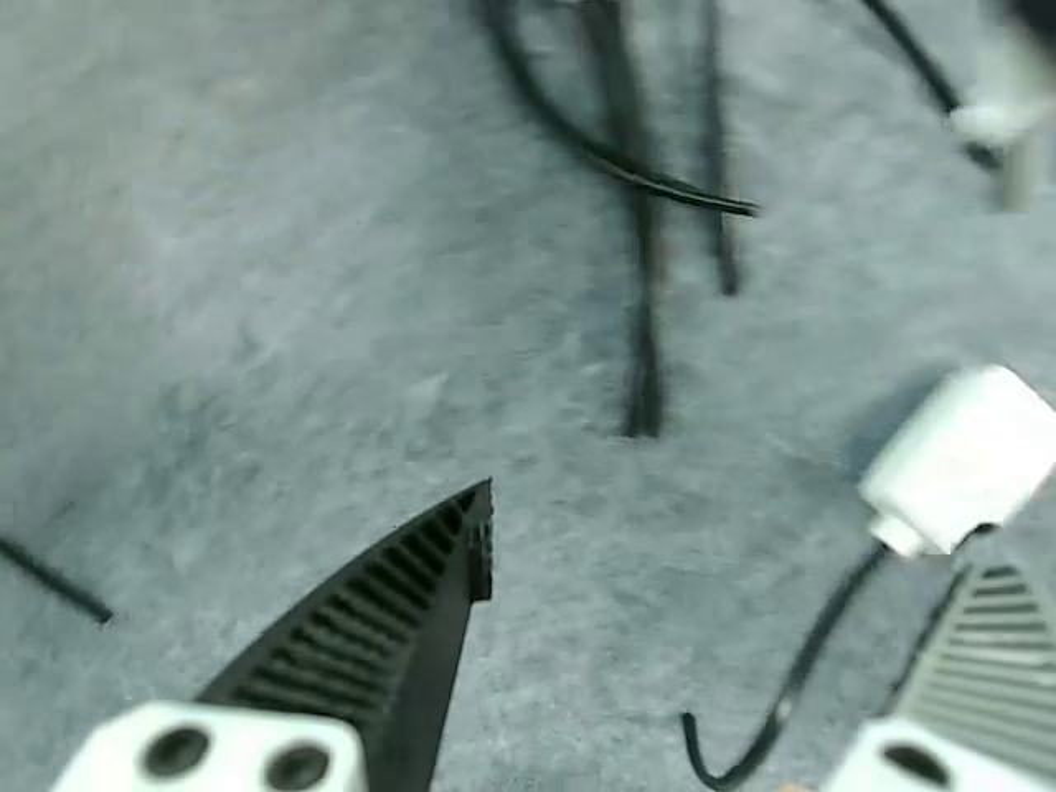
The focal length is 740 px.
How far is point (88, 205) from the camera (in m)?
0.248
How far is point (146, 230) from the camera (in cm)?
24.6
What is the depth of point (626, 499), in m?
0.233
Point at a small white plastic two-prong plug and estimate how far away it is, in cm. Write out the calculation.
Pixel: (966, 462)
Opposite edges: (890, 547), (1031, 389)
Size in pixels = sqrt((1031 - 890)^2 + (547 - 389)^2) = 212 px
Physical size: about 5.6 cm
Distance from the camera = focal length * physical size / size in pixels = 740 * 5.6 / 212 = 19.5 cm
